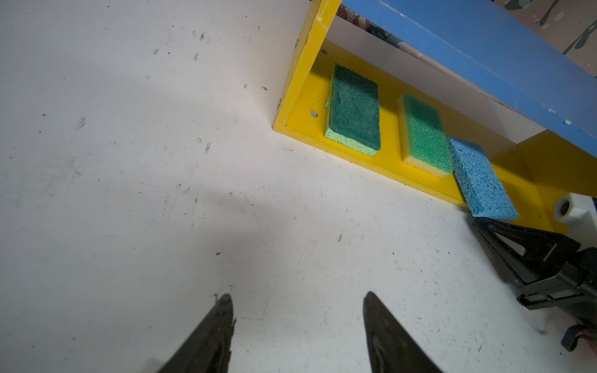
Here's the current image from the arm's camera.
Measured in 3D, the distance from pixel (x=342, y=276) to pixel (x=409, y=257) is 9.3 cm.
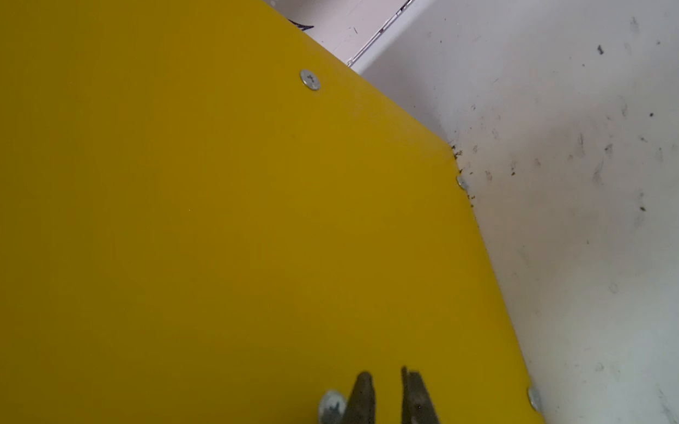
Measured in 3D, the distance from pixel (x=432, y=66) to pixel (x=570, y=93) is 13.2 cm.
